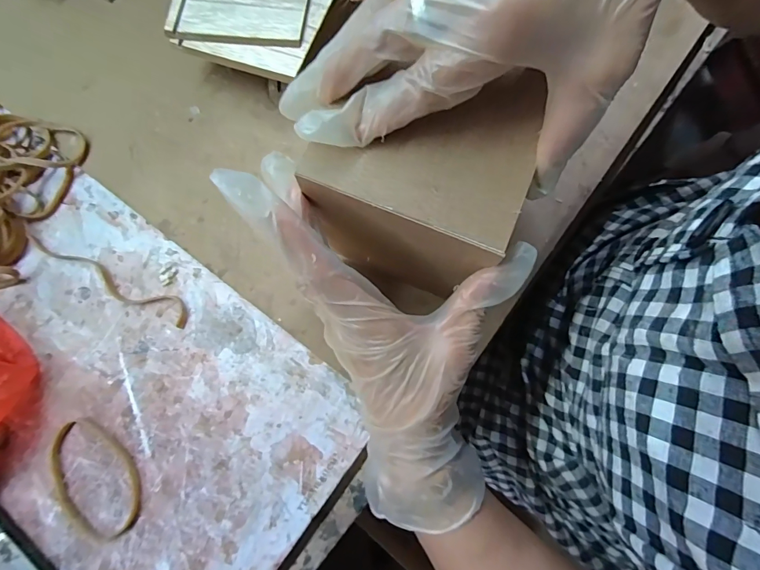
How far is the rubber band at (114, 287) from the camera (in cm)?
29.1
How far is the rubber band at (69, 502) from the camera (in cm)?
25.7
